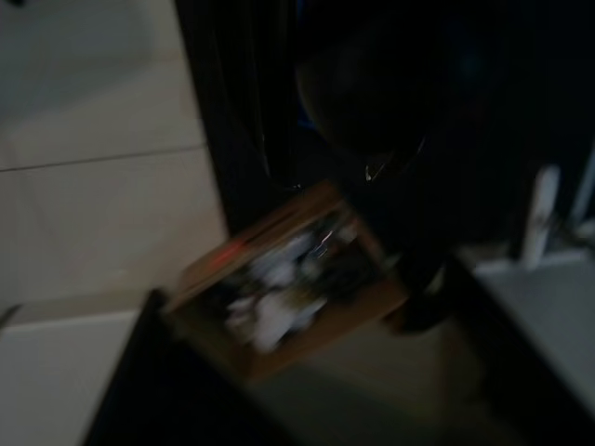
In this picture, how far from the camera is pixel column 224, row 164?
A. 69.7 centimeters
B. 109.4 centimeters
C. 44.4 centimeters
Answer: A
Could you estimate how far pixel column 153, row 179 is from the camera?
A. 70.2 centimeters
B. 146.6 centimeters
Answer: A
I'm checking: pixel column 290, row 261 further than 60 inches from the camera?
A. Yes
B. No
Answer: B
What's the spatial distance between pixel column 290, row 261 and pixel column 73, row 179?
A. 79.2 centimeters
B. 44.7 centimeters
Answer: B
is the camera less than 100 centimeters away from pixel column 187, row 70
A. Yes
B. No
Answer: A
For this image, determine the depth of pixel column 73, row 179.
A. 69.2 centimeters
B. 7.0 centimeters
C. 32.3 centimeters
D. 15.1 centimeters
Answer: A
